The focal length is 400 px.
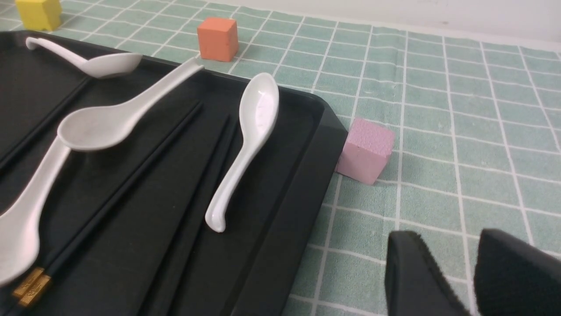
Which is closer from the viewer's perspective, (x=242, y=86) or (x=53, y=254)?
(x=53, y=254)

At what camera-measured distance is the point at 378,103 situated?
1.376ft

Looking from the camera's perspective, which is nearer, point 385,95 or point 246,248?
point 246,248

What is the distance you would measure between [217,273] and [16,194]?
0.549ft

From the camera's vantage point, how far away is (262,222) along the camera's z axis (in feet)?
0.94

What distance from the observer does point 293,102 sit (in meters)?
0.39

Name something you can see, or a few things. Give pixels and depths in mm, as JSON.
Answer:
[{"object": "green checked cloth", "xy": [438, 109], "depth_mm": 413}, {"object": "large glossy black plastic tray", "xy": [303, 175], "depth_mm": 284}]

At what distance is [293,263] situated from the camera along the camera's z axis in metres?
0.23

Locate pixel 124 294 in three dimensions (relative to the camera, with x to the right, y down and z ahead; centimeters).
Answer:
(-4.4, 3.5, 10.8)

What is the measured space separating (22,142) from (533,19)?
24.22 inches

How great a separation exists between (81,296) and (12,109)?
0.38 m

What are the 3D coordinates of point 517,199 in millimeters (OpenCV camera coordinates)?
(183, 27, 320)

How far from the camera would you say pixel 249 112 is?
1.082 feet

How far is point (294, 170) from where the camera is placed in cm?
32.6

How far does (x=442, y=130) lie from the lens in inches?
15.21

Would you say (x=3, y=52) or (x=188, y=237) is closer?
(x=188, y=237)

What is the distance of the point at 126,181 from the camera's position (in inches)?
12.11

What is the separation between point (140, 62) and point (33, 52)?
0.14 meters
